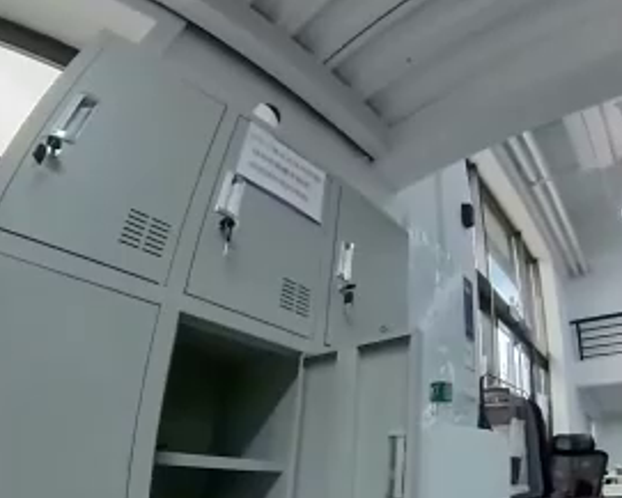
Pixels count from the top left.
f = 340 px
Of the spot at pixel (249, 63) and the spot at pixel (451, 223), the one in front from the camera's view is the spot at pixel (249, 63).
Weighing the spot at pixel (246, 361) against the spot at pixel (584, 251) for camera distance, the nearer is the spot at pixel (246, 361).
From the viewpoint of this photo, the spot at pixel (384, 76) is 5.8 feet away.
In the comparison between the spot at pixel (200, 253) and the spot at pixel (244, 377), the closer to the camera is the spot at pixel (200, 253).
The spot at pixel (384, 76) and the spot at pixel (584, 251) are 19.9 feet apart.
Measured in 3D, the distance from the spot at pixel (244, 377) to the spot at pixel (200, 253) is 1.2 feet.
